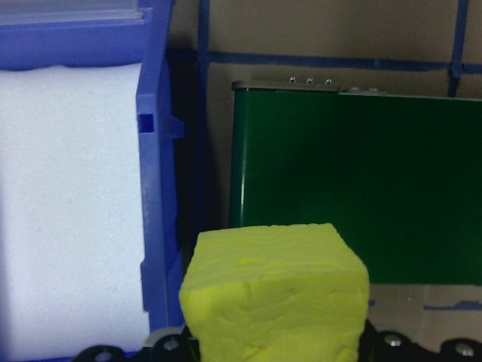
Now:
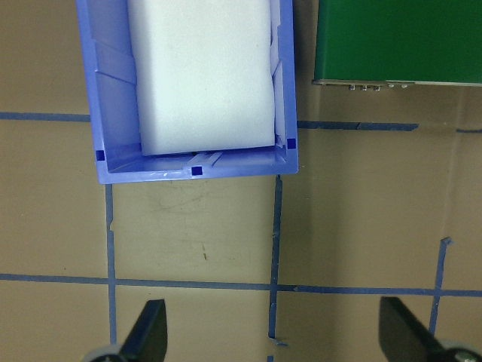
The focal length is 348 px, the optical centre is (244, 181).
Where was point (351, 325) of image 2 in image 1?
out of view
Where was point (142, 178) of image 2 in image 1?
out of view
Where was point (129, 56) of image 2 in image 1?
out of view
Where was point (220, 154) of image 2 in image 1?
out of view
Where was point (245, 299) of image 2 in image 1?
out of view
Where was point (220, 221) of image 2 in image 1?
out of view
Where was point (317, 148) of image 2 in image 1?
hidden
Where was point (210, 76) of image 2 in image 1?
[85, 256]
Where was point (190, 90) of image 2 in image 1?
[57, 274]
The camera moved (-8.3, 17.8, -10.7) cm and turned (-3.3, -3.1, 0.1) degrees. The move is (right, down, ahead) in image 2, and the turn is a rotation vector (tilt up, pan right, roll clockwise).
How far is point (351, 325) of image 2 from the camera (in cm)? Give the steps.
Same point in image 1: out of view, so can't triangulate
Depth ≈ 52.4 cm
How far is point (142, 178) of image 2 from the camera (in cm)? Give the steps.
Same point in image 1: out of view, so can't triangulate
Depth ≈ 34.9 cm
